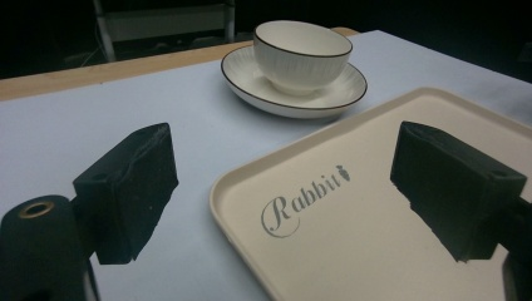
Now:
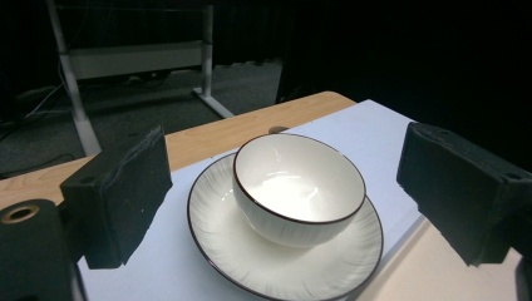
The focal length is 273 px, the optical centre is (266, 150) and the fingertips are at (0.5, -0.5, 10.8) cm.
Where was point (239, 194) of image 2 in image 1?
[262, 48]
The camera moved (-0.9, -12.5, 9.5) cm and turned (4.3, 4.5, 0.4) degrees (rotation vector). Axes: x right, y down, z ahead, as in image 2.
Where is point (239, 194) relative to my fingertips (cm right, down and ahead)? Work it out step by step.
Same point in image 1: (262, 48)
Lens distortion: small
Without the rotation = (262, 48) rotated by (-4.3, -4.5, -0.4) degrees = (240, 70)
Disparity in y = 70 - 194 = -124 px
Pixels from centre = 70 - 150 = -80 px
Depth = (focal length × move down - pixels from centre × move ahead) / disparity = (273 × (-12.5) - (-80) × 9.5) / (-124) = (-3412.5 - (-760)) / (-124) = -2652.5 / (-124) = 21.4 cm
Right of the camera = (x - centre x) × depth / focal length = (239 - 266) × 21.4 / 273 = -2.1 cm
Down from the camera = (y - centre y) × depth / focal length = (194 - 150) × 21.4 / 273 = 3.4 cm
Offset = (right, down, depth) - fingertips = (-2.1, 3.4, 21.4) - (0.5, -0.5, 10.8) = (-2.6, 3.9, 10.6) cm
If I closed now, would that point be between the fingertips? no
